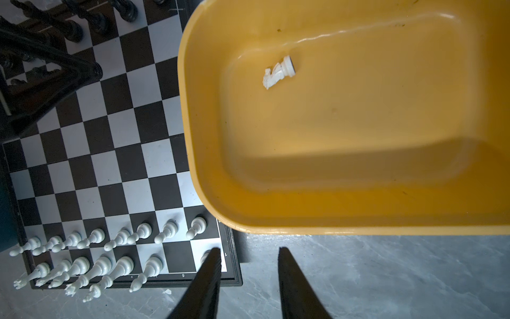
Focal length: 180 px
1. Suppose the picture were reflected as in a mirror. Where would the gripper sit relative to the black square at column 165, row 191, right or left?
left
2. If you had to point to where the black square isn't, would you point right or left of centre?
right
